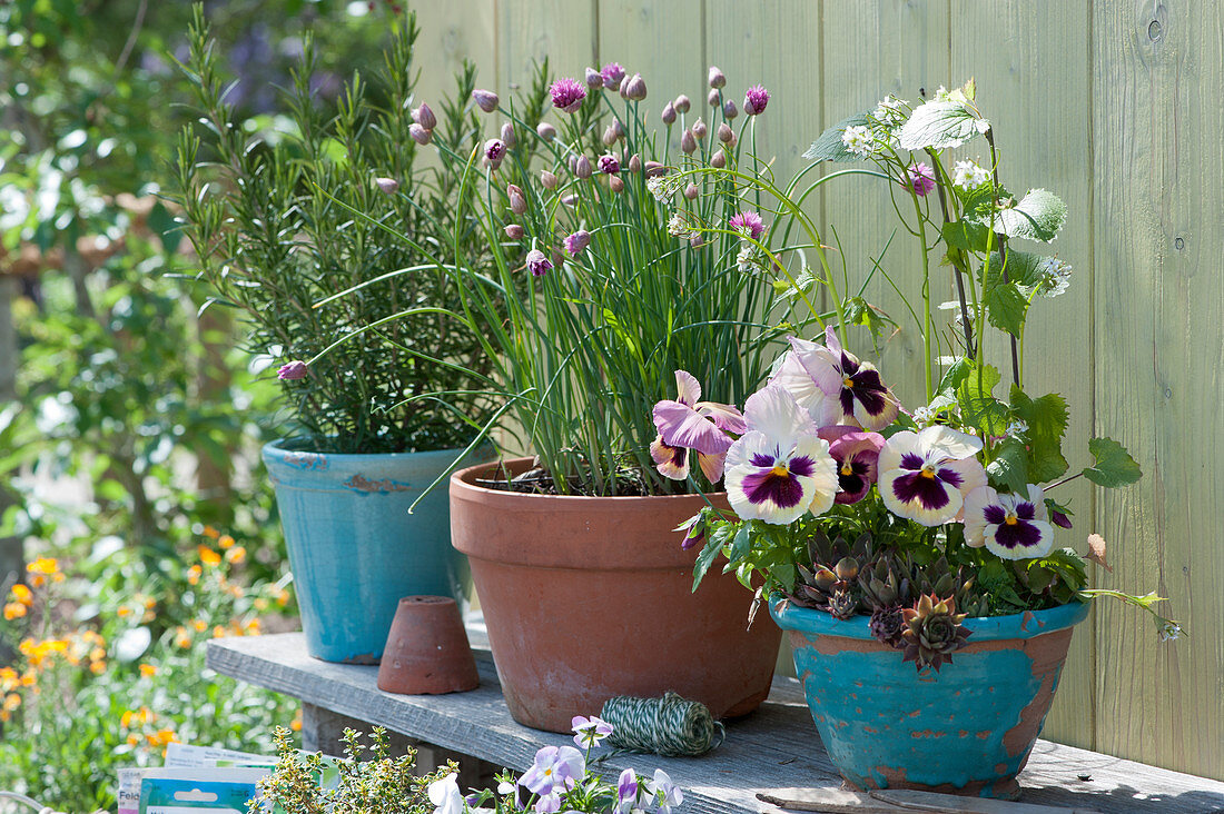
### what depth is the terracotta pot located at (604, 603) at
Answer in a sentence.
Along the camera's viewing axis, the terracotta pot located at (604, 603) is 4.1 ft out.

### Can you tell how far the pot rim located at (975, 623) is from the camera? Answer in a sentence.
By my estimate, the pot rim located at (975, 623) is 3.6 ft from the camera.

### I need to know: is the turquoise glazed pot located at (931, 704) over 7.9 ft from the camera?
no

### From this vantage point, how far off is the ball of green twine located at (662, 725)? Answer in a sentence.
Seen from the camera, the ball of green twine located at (662, 725) lies at a depth of 4.0 ft.

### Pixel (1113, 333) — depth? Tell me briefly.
The depth of pixel (1113, 333) is 4.1 ft.

